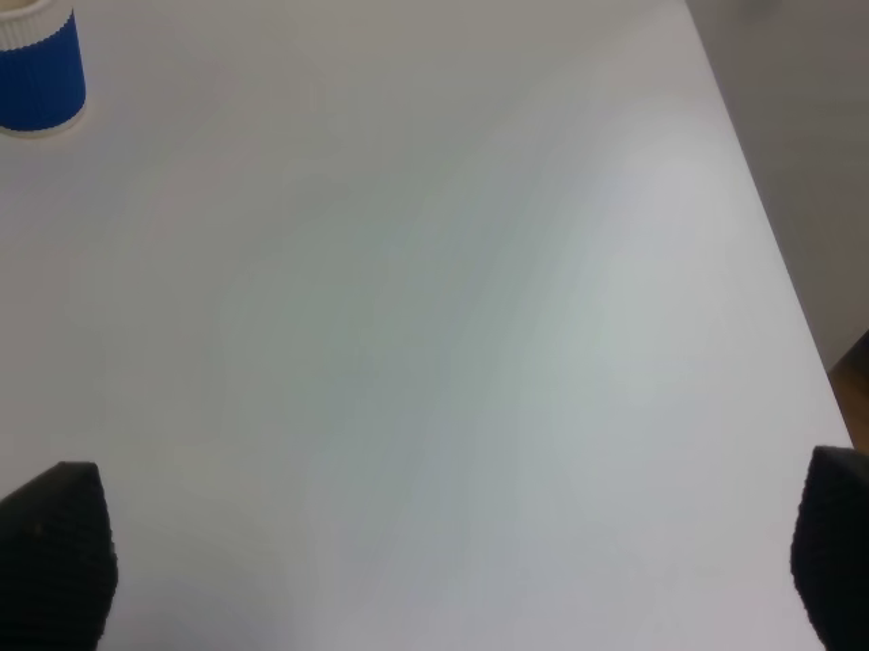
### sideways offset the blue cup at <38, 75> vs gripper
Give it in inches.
7.3 inches to the left

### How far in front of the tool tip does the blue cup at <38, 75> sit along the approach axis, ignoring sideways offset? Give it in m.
roughly 0.298 metres

